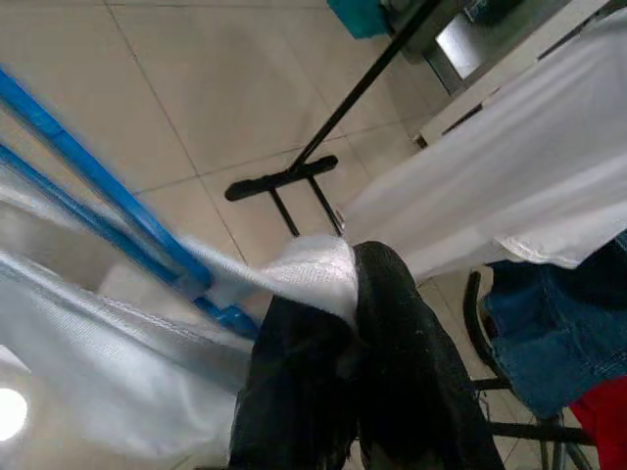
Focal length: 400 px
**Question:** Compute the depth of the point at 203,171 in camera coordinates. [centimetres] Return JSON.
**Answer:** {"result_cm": 100.2}

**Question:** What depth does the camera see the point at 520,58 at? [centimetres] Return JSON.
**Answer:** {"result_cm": 110.2}

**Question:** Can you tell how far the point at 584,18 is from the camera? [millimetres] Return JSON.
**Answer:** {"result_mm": 1014}

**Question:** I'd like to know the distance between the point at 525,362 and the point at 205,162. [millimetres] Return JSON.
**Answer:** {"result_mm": 828}

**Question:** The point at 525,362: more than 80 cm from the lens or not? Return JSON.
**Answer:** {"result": false}

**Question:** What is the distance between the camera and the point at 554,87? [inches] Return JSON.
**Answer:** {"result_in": 24.3}

